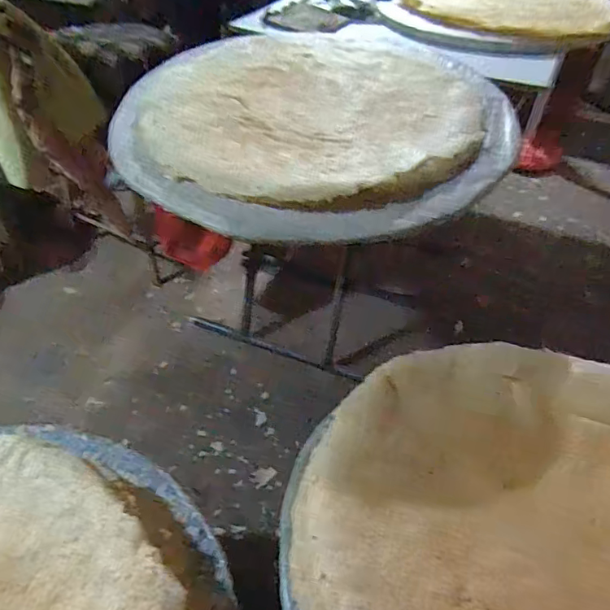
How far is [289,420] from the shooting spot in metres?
1.241

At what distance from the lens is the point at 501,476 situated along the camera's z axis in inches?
25.26

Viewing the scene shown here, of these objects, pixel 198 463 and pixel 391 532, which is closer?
pixel 391 532

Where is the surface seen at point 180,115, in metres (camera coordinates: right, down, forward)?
(-0.223, -0.338, 0.893)

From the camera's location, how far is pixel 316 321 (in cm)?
141.0

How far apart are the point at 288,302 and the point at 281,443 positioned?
42.4cm

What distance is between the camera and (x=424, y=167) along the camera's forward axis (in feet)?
2.546

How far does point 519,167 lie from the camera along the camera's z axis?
2200mm

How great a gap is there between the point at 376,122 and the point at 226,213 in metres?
0.342

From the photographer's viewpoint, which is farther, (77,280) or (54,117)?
(77,280)

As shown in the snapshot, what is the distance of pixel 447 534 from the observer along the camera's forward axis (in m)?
0.575

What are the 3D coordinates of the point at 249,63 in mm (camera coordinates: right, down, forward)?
(-116, -501, 1037)

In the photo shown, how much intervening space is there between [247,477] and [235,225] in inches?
25.60

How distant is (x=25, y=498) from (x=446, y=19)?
1528 millimetres

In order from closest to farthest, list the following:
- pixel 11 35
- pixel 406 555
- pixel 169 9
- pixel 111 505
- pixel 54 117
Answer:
pixel 406 555
pixel 111 505
pixel 11 35
pixel 54 117
pixel 169 9

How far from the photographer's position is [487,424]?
72.1cm

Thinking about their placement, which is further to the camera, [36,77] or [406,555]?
[36,77]

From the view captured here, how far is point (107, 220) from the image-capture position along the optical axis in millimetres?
1535

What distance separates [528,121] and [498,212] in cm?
41.3

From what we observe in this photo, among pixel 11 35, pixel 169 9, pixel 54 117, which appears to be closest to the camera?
pixel 11 35

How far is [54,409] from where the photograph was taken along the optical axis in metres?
1.260

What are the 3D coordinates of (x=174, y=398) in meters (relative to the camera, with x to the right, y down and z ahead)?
(-0.345, 0.246, 1.319)

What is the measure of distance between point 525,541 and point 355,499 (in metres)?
0.200
